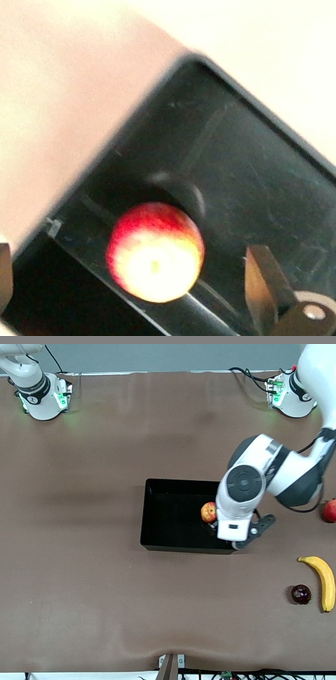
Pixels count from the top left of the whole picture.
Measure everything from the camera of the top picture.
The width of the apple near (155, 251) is 2.9 inches.
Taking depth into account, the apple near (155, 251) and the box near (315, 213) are 5.6 inches apart.
